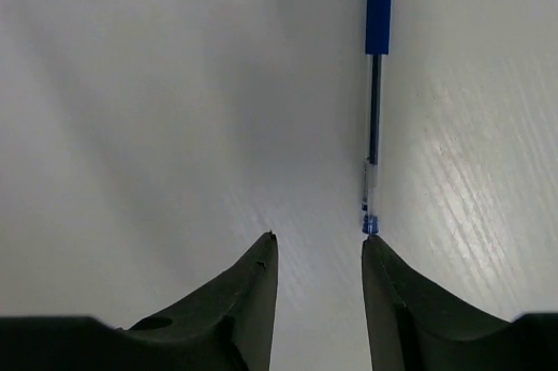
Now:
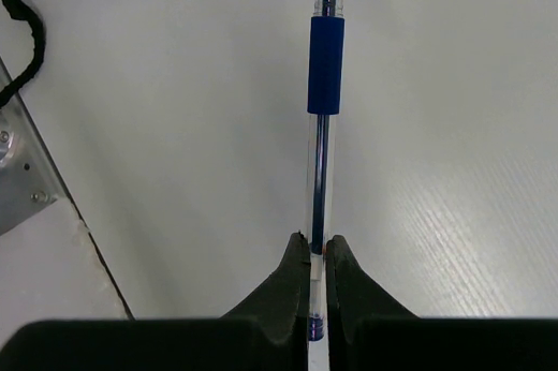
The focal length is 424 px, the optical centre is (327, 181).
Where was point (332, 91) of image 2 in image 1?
moved
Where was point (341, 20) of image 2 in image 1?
moved
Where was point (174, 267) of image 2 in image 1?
[44, 277]
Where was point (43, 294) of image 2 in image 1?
out of view
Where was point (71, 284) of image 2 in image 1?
out of view
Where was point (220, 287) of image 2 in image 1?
[113, 311]
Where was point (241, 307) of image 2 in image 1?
on the gripper
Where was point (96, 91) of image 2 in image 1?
out of view
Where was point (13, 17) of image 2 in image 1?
out of view
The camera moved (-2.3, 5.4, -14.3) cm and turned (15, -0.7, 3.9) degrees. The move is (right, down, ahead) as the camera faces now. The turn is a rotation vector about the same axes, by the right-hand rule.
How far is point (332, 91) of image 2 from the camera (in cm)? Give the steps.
In image 1: it moved, so can't triangulate
Depth ≈ 13.2 cm
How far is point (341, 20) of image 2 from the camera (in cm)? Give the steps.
In image 1: it moved, so can't triangulate
Depth ≈ 13.0 cm
